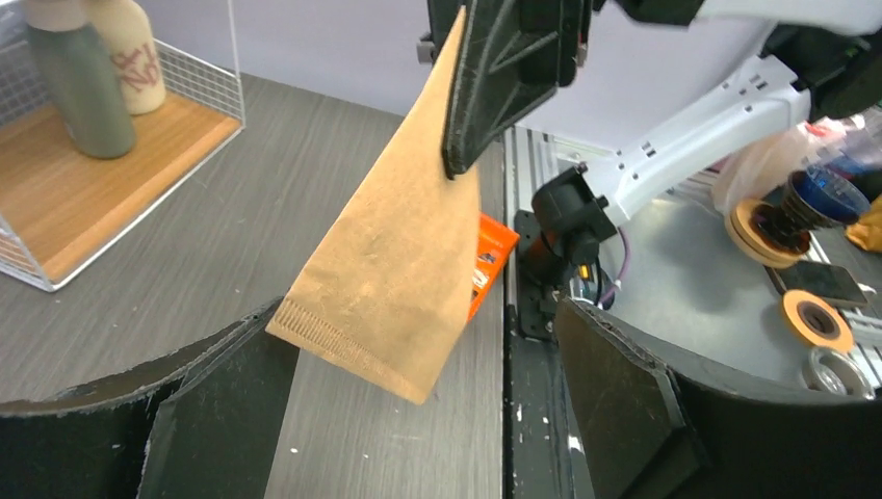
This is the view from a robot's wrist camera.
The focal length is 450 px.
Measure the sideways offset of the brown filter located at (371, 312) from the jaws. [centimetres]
Left by 1.8 cm.
